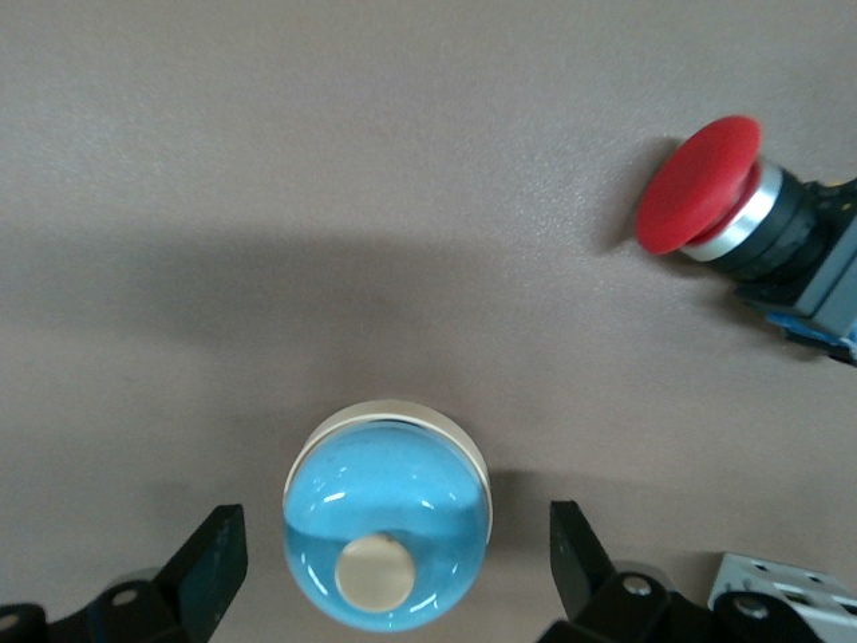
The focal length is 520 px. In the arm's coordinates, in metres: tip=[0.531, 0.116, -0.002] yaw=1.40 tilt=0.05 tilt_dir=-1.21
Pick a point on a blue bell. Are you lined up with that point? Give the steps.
Blue bell: pixel (386, 531)
Where the gripper would land: (397, 512)
Gap right in the image ≈ 0.000 m
Gap up in the image ≈ 0.011 m, after correcting for the viewing angle (in raw pixels, the point is below the landing spot)
Image right, in the arm's axes = (cos(yaw), sin(yaw)) = (cos(1.40), sin(1.40)) = (0.170, 0.985)
Image up, in the arm's axes = (-sin(yaw), cos(yaw)) = (-0.985, 0.170)
Move = gap right × image right + gap up × image up = 0.000 × (0.170, 0.985) + 0.011 × (-0.985, 0.170) = (-0.011, 0.002) m
Goal = tip + move = (0.531, 0.116) + (-0.011, 0.002) = (0.520, 0.118) m
Distance to move = √((-0.011)² + 0.002²) = 0.011 m
Lined up (within 0.02 m)? 0.011 < 0.02, so yes
